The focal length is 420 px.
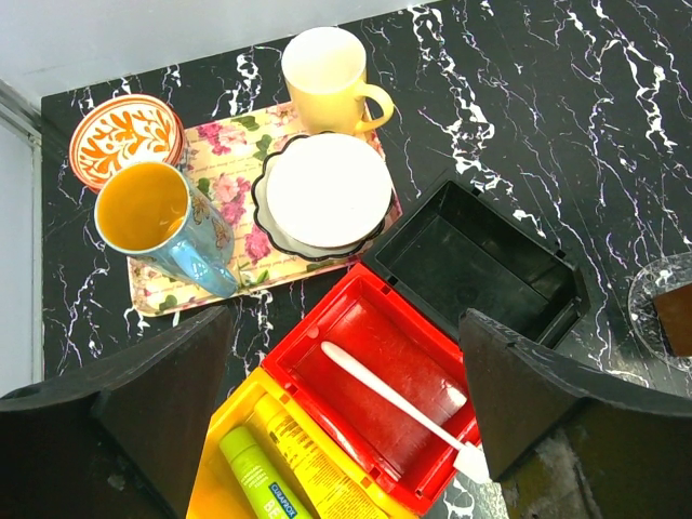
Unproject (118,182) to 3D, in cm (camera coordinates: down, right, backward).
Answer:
(-7.1, -19.9, -36.4)

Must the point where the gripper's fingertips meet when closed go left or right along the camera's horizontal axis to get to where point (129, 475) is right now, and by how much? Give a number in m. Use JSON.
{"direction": "left", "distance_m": 0.041}

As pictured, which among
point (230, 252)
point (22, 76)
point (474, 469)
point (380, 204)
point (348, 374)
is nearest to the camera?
point (474, 469)

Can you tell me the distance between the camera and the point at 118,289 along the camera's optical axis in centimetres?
45.8

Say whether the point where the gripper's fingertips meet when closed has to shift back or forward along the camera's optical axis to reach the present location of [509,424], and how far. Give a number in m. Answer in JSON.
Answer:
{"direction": "back", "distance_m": 0.045}

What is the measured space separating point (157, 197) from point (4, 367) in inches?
9.49

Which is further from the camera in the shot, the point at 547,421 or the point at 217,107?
the point at 217,107

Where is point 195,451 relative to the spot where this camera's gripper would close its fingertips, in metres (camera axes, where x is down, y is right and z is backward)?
(0.034, -0.041, 0.031)

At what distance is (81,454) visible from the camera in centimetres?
6.7

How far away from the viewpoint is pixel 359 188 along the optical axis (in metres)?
0.389

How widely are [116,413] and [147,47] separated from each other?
22.31 inches

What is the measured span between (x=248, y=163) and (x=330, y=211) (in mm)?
159

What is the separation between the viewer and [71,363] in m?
0.437

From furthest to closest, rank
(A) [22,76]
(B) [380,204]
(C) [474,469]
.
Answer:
(A) [22,76] → (B) [380,204] → (C) [474,469]

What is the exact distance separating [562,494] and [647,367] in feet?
1.323

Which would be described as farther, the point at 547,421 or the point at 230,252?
the point at 230,252

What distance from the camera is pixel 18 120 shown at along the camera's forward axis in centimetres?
52.8

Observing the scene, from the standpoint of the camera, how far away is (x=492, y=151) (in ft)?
1.561

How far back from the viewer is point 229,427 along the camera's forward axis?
375mm

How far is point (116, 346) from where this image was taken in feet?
1.440

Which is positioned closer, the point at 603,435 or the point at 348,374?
the point at 603,435

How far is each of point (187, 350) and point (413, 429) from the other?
1.071ft

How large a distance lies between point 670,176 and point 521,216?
169 millimetres

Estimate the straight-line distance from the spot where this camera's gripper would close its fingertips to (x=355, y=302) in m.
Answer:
0.279

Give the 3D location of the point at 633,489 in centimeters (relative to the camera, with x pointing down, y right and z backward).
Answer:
(3.4, 4.3, -6.3)

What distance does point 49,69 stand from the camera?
20.25 inches

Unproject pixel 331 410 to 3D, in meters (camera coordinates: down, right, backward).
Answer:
(0.132, -0.015, -0.378)
